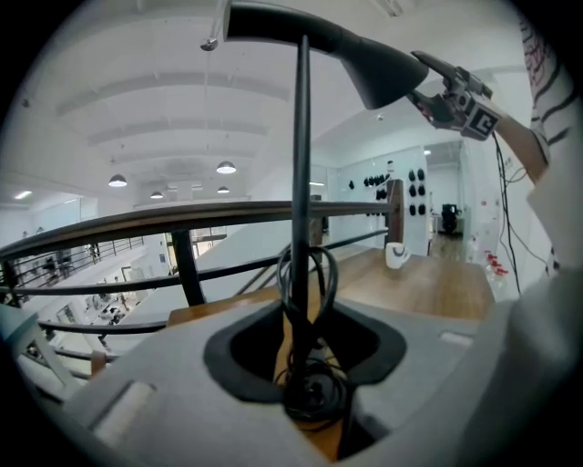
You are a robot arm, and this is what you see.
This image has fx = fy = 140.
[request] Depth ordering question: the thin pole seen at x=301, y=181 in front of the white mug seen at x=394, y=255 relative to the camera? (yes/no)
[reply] Yes.
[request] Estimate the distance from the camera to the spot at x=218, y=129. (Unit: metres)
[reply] 3.13
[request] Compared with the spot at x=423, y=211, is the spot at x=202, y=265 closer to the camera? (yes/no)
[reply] Yes.
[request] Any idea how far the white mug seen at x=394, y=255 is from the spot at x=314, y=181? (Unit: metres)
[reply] 4.03
